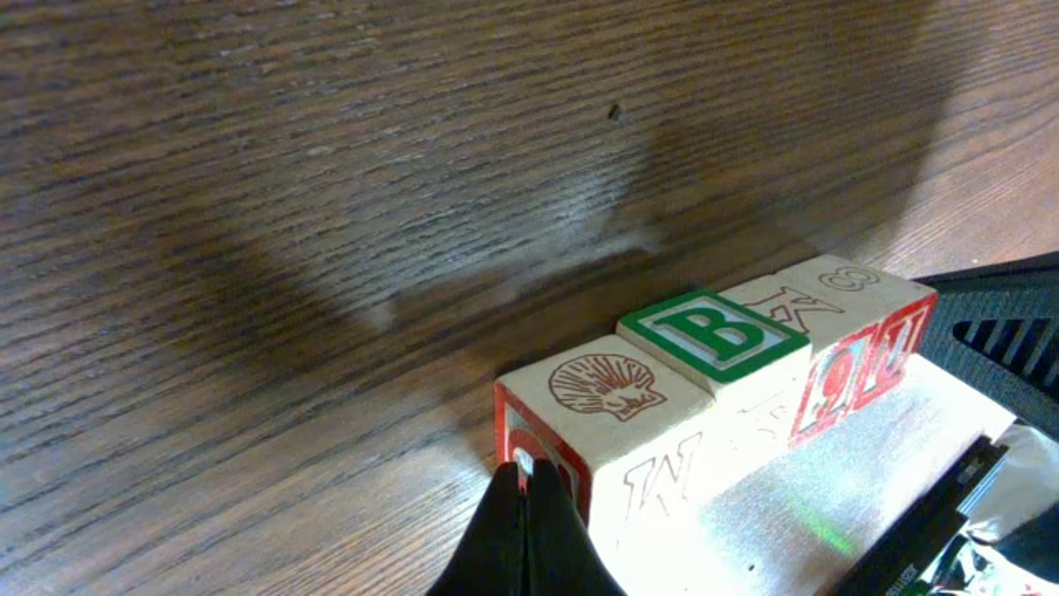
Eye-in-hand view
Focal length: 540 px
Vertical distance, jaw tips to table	18mm.
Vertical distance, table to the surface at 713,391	28mm.
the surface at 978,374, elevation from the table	44mm.
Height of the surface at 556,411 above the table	16mm.
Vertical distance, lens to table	76mm.
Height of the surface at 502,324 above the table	0mm.
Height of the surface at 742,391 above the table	30mm.
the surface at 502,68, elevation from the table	0mm.
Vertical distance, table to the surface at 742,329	18mm.
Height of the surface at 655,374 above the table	18mm.
